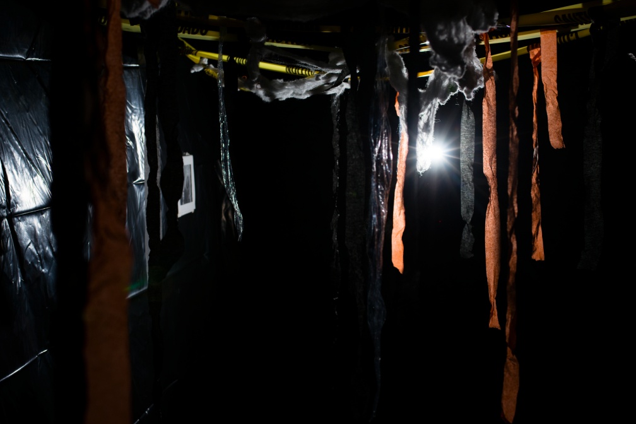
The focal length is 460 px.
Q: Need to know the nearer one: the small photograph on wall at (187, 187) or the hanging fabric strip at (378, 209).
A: The hanging fabric strip.
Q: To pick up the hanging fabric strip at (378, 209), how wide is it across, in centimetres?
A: 5.2 cm.
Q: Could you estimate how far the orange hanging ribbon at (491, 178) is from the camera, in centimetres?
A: 148.0 cm.
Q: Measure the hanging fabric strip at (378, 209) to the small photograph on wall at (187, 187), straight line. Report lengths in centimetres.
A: 145.3 cm.
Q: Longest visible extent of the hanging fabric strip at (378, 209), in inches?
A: 42.3 in.
